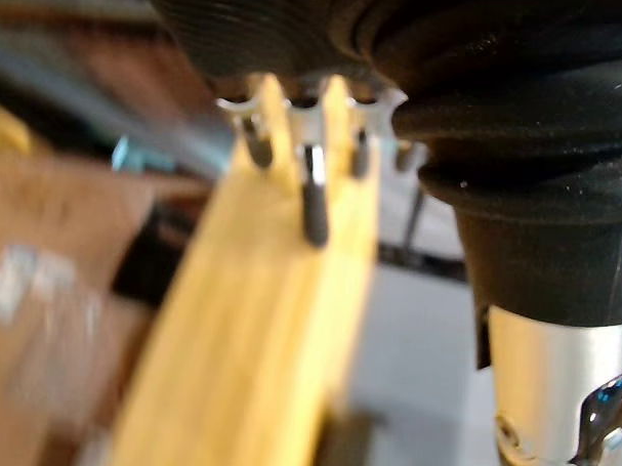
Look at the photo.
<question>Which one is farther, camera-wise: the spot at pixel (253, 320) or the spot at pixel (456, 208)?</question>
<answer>spot at pixel (253, 320)</answer>
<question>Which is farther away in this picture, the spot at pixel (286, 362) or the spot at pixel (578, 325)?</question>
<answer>spot at pixel (286, 362)</answer>
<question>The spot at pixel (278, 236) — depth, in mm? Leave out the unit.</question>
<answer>139</answer>
